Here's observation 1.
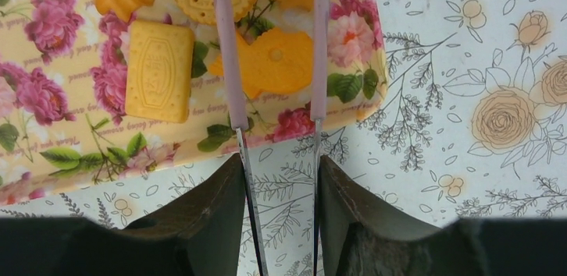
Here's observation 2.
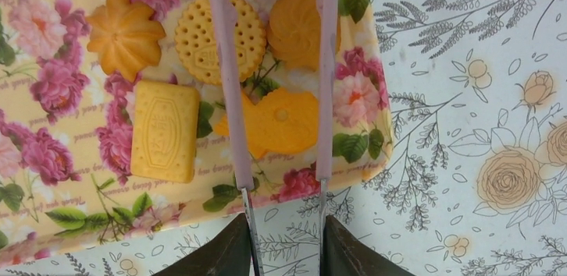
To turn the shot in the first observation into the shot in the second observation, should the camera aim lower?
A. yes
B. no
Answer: B.
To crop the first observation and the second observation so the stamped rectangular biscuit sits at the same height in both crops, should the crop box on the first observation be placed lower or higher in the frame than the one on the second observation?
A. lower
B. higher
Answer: B.
